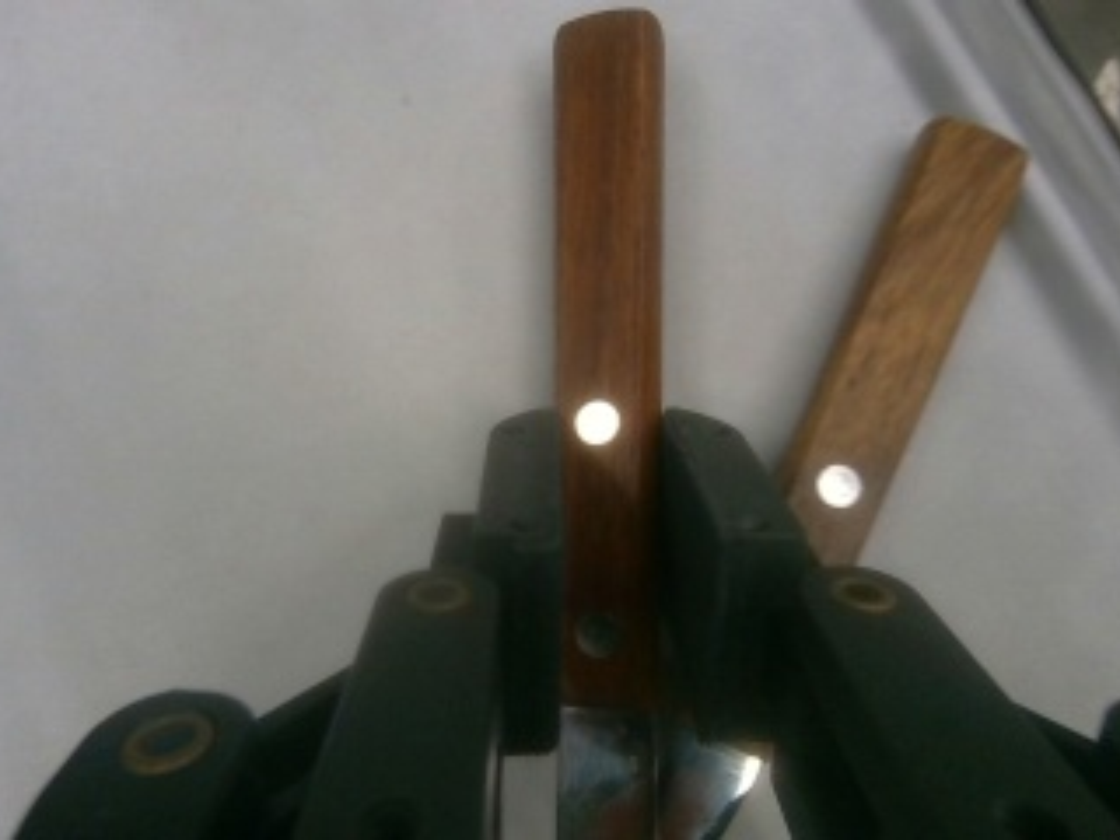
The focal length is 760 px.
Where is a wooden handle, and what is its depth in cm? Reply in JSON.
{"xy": [960, 180], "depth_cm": 11.2}
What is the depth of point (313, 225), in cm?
12.2
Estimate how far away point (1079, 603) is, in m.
0.11
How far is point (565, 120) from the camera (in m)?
0.09
